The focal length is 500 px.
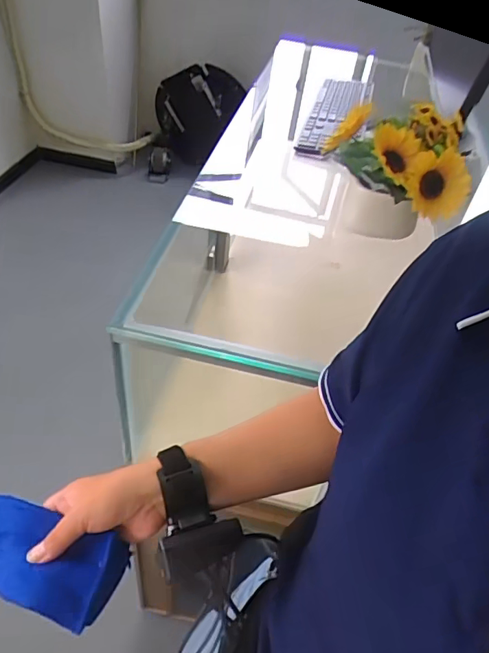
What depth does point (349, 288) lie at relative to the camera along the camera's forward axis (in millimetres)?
1309

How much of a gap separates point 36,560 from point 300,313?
0.984 metres

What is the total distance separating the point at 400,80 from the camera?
1.491 meters

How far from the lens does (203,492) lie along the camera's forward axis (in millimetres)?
419

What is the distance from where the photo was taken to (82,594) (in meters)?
0.394

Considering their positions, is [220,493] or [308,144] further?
[308,144]

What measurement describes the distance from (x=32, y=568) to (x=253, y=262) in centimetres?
91.6

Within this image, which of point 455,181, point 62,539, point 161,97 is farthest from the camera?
point 161,97

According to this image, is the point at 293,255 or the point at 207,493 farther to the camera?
the point at 293,255

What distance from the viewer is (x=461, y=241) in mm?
262

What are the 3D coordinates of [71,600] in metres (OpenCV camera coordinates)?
(-0.136, 0.214, 0.391)

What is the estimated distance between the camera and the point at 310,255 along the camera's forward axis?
127.5cm

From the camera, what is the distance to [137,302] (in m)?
0.633

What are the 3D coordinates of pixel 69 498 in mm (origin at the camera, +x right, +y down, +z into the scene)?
(-149, 147, 425)

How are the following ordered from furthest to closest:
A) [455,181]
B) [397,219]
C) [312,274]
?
[312,274] > [397,219] > [455,181]

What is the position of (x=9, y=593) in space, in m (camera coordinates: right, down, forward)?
(-0.182, 0.207, 0.387)

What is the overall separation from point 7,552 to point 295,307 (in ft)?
3.205

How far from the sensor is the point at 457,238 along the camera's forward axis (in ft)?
0.870

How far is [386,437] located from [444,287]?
0.086 metres

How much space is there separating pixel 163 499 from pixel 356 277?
994mm

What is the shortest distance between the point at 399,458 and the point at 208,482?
0.670ft

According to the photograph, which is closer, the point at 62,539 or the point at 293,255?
the point at 62,539

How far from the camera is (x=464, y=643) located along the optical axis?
209 millimetres
